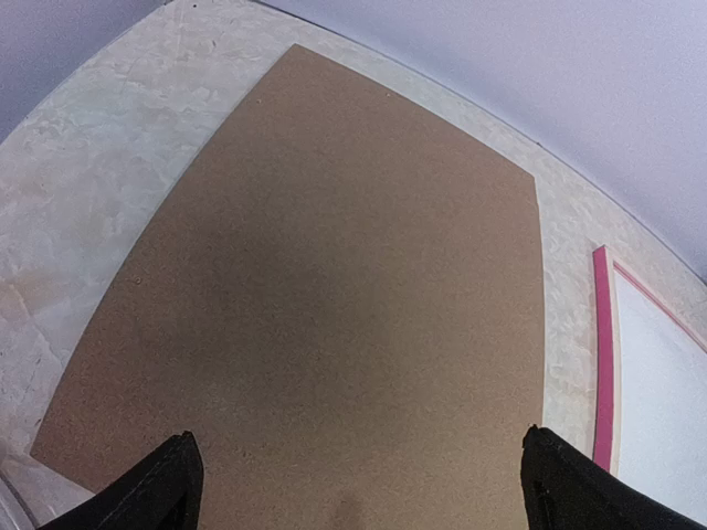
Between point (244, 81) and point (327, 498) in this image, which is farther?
point (244, 81)

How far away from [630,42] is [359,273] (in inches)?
17.84

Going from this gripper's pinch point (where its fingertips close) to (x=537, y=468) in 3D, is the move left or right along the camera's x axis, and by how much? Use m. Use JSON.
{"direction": "right", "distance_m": 0.045}

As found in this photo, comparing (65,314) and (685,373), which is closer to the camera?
(65,314)

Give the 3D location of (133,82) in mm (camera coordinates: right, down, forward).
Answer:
(-182, -150, 260)

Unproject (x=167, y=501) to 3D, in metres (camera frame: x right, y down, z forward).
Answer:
(-0.045, 0.056, 0.074)

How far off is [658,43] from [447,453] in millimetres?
527

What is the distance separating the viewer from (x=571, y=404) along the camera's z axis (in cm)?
28.3

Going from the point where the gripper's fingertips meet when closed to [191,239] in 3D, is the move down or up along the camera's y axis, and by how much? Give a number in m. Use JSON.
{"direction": "up", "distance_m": 0.067}

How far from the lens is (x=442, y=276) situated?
0.936ft

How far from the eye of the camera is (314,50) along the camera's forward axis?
1.223ft

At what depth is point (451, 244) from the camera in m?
0.305

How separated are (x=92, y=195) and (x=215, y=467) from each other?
0.586 ft

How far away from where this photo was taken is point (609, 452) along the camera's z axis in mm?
256

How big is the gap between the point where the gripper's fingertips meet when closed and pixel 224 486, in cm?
11.4

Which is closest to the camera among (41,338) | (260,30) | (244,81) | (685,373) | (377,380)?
(41,338)

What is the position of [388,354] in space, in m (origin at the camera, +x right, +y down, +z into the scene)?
(0.021, 0.055, 0.237)

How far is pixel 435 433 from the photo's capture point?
0.729ft

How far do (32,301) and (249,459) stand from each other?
14.8cm

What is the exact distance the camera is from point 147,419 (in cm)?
16.7

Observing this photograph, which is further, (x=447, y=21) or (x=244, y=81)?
(x=447, y=21)

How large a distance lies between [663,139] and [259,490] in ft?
2.121

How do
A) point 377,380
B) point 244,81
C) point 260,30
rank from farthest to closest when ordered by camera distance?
point 260,30
point 244,81
point 377,380

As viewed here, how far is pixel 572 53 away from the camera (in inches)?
15.22

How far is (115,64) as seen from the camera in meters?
0.261

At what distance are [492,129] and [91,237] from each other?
0.429 metres

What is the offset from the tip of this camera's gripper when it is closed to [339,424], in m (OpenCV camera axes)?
(-0.010, 0.037, 0.110)
